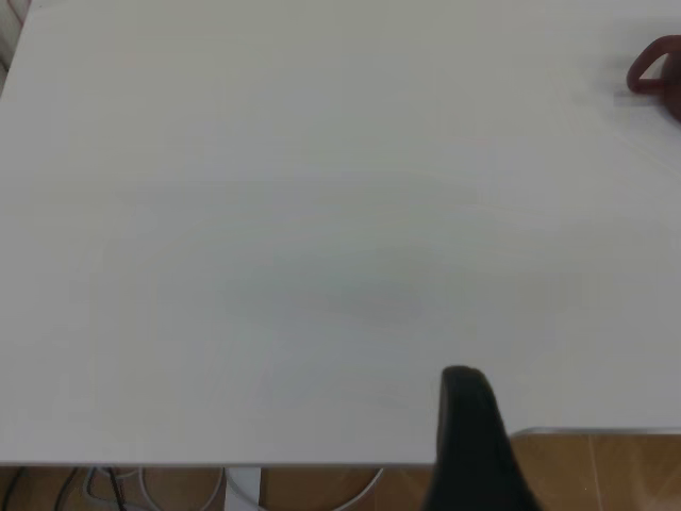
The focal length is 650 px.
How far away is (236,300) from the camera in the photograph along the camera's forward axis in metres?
0.505

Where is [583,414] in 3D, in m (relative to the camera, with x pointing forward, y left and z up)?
(0.464, -0.166, -0.107)

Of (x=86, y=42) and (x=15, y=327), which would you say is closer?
(x=15, y=327)

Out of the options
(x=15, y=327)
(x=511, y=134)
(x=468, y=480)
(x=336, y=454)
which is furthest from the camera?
(x=511, y=134)

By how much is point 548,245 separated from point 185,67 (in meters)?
0.363

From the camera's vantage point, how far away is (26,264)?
521 mm

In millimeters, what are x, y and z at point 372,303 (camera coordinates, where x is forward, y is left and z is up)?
(503, -20, -31)

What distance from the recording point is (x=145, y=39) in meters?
0.625

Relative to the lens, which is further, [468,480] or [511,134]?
[511,134]

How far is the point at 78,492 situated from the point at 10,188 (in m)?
1.143

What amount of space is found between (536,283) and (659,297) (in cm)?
9.1

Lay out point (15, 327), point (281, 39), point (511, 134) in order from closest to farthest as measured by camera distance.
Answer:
point (15, 327) → point (511, 134) → point (281, 39)

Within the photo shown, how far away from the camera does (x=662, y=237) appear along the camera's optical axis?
0.525 meters

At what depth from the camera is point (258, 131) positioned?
57.6 centimetres

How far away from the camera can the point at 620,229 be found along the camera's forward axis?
1.735 feet

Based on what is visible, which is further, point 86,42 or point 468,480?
point 86,42

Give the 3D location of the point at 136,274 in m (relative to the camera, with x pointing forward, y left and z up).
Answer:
(0.517, 0.166, -0.009)

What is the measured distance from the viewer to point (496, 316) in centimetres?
49.7

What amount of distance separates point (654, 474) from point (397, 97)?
1200 millimetres

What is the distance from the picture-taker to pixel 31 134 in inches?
22.71

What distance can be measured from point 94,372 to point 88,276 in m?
0.080

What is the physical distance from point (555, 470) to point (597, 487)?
0.090m

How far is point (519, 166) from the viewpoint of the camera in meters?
0.557
